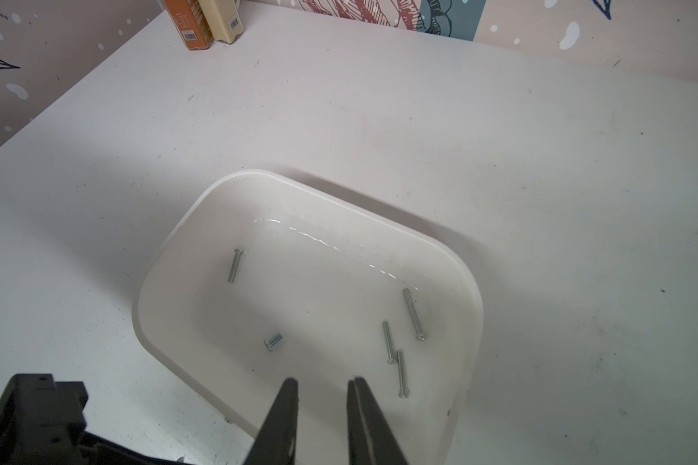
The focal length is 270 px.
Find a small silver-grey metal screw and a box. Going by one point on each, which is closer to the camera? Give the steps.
Small silver-grey metal screw: pixel (386, 326), depth ≈ 24.5 cm
Box: pixel (198, 27), depth ≈ 44.8 cm
Comparison: 24.5 < 44.8
Answer: small silver-grey metal screw
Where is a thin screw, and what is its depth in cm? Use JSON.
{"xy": [407, 293], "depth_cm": 25.5}
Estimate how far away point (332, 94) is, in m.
0.391
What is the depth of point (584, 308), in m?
0.239
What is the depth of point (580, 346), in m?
0.227
